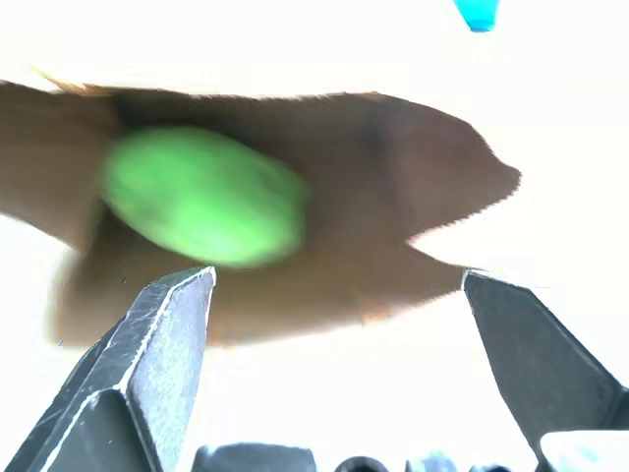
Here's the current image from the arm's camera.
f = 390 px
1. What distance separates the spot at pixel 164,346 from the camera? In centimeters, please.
Estimated at 6.9 centimeters.
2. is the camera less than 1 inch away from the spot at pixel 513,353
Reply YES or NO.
NO.
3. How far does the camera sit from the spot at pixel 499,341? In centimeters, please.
That's 8.8 centimeters.
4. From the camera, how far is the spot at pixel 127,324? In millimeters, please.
Roughly 68 millimeters.
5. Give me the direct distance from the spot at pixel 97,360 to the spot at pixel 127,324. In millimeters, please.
Somewhere around 9 millimeters.
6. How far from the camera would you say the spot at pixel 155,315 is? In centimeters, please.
It's about 7.0 centimeters away.
